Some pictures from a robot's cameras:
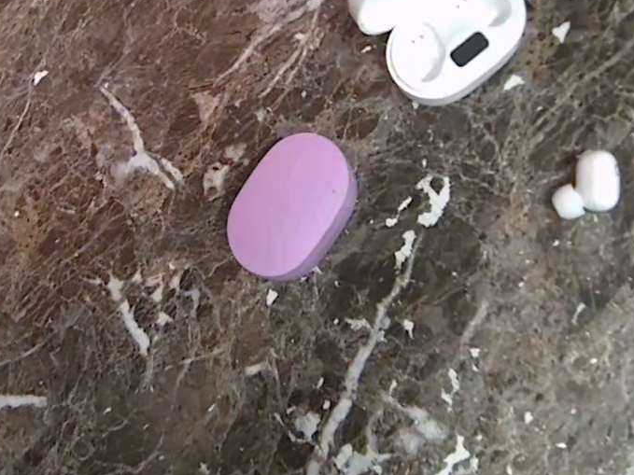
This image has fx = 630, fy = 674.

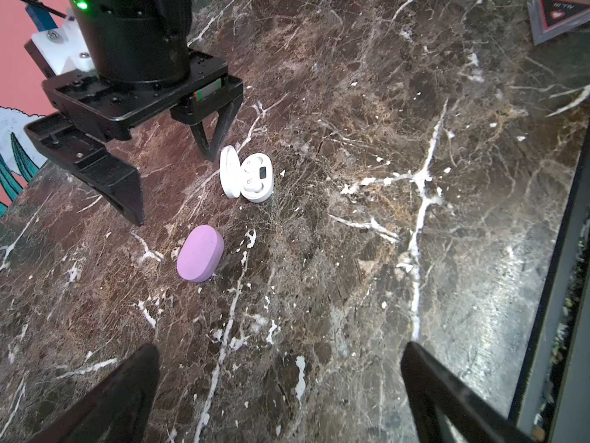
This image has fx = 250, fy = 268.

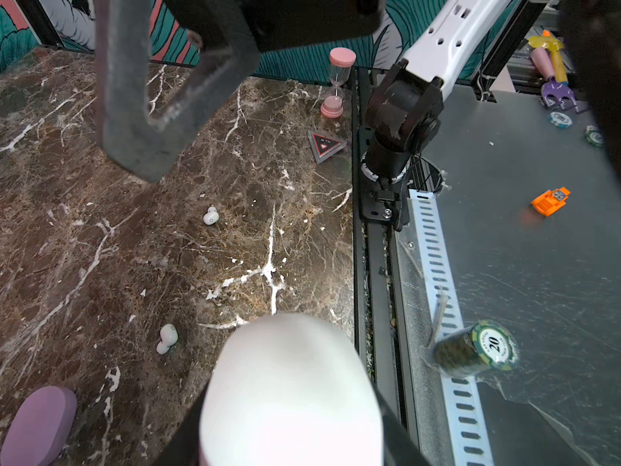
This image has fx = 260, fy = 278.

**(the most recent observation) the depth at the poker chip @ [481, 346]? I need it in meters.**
About 0.260 meters.

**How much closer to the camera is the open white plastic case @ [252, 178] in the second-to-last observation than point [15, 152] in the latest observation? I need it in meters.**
0.082 meters.

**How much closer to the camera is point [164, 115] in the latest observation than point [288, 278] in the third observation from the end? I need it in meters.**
0.192 meters.

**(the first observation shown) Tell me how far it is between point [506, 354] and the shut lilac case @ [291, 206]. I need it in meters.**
About 0.098 meters.

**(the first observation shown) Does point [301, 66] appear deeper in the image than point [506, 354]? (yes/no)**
Yes.

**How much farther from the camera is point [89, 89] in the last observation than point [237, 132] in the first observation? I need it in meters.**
0.173 meters.

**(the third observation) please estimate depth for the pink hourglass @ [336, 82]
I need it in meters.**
About 0.483 meters.

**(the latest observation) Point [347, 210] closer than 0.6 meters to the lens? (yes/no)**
Yes.

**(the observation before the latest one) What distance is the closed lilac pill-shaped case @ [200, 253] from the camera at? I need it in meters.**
About 0.264 meters.

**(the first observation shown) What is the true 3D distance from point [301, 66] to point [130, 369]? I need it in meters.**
About 0.151 meters.

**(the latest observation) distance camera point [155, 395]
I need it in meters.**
About 0.255 meters.

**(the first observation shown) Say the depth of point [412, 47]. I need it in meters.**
About 0.257 meters.

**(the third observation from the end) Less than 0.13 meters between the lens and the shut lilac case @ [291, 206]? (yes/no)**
No.

